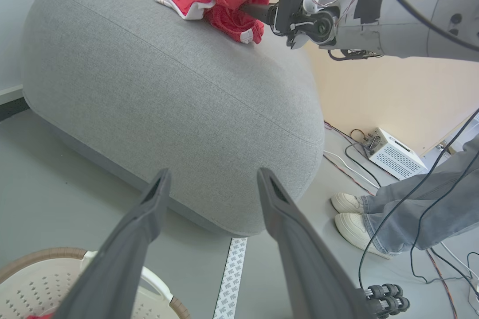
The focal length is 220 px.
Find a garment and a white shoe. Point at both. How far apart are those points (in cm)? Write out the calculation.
Garment: at (395, 236), depth ≈ 66.1 cm
White shoe: at (346, 203), depth ≈ 78.5 cm
Difference across the image ≈ 12.4 cm
Depth difference = 78.5 - 66.1 = 12.4 cm
Total distance = √(difference across the image² + depth difference²) = √(12.4² + 12.4²) = 17.5 cm
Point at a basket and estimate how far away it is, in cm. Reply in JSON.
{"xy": [25, 290], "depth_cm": 23.7}
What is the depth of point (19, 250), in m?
0.34
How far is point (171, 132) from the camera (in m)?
0.34
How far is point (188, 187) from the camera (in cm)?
38.8
